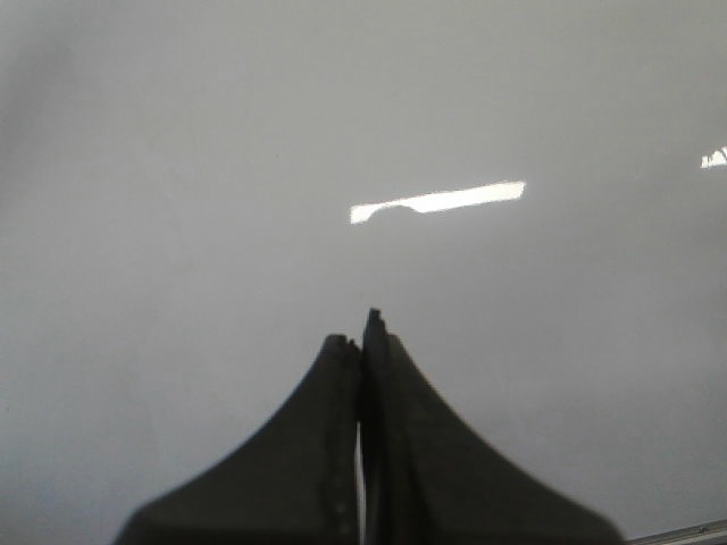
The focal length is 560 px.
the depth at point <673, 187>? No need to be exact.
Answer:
18 in
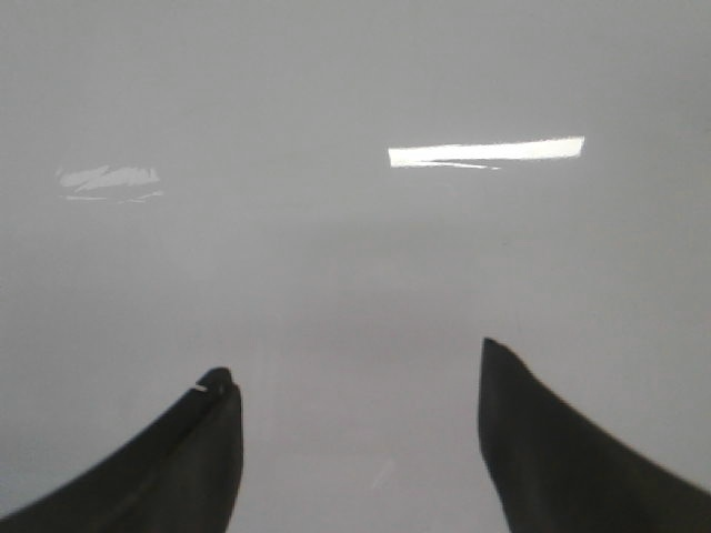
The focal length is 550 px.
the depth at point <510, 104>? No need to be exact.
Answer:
15 in
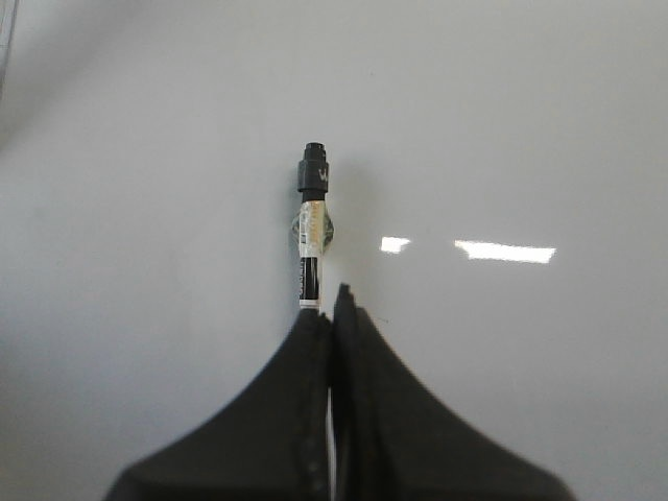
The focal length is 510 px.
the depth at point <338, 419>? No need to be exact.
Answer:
4 in
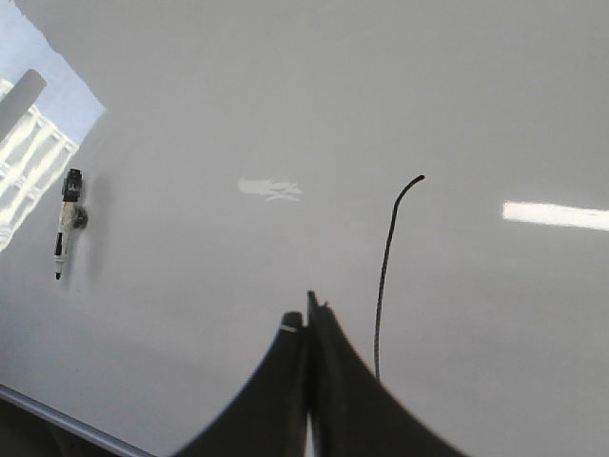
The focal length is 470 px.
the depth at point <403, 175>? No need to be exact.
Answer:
17 in
